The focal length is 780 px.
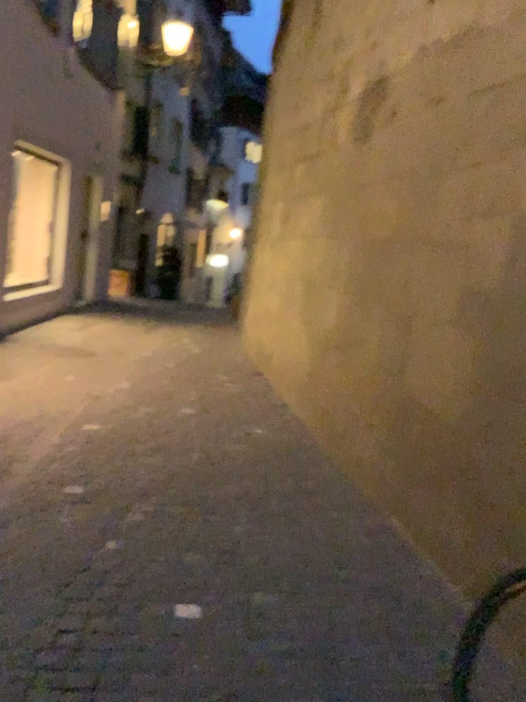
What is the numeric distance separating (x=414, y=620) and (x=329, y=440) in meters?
1.94

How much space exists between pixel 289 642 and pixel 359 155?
315 centimetres

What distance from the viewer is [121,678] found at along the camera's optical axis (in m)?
2.36

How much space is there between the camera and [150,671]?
2.41 m

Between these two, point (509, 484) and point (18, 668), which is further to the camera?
point (509, 484)

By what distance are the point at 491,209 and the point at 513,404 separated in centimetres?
81

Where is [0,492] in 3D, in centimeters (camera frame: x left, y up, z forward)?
(127, -68, 385)

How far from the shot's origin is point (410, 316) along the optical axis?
146 inches

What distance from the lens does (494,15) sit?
3.24 metres

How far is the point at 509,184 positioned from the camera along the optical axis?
9.64ft

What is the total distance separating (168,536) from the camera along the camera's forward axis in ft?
11.4

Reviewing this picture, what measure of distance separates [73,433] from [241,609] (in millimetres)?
2402

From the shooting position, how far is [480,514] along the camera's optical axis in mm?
2881

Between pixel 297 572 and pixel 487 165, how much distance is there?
1.81 metres

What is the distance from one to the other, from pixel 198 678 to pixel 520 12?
2.70 m

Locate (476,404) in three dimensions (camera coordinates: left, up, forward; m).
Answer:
(-0.82, -0.20, 2.99)

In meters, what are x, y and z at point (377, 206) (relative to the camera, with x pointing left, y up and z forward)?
(-0.64, 0.81, 4.36)

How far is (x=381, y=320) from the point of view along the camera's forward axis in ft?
13.4

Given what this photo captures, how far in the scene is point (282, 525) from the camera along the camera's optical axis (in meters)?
3.68
